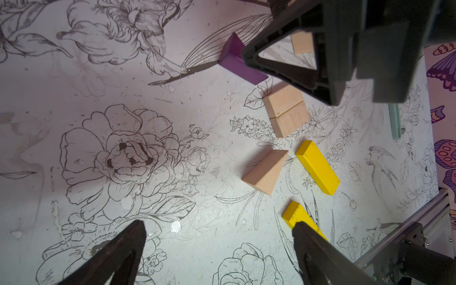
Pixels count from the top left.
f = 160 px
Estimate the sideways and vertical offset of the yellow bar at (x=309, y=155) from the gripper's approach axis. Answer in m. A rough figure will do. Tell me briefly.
Move 0.13 metres right and 0.04 metres down.
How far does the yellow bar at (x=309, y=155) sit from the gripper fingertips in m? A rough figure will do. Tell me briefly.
Close to 0.20 metres.
